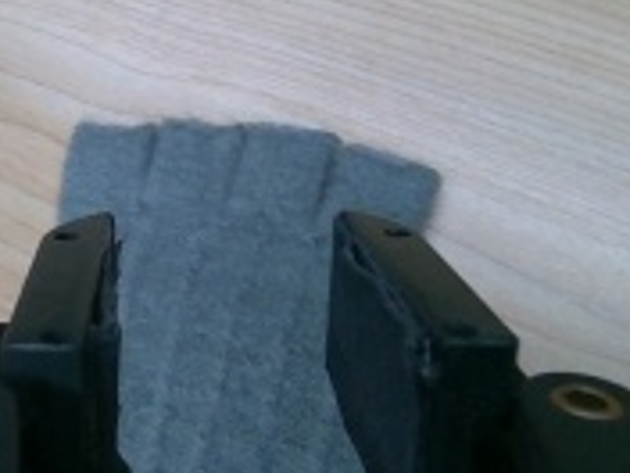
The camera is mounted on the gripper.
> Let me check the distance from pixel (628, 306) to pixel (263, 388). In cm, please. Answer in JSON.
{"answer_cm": 8.1}
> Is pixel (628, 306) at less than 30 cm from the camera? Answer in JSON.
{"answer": true}
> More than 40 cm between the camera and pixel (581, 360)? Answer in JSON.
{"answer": false}
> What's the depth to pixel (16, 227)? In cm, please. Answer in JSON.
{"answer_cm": 19.4}
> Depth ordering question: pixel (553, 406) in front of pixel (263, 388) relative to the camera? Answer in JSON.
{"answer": true}
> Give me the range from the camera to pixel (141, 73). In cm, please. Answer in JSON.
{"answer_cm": 20.6}
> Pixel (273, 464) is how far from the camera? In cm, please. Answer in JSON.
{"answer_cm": 17.1}
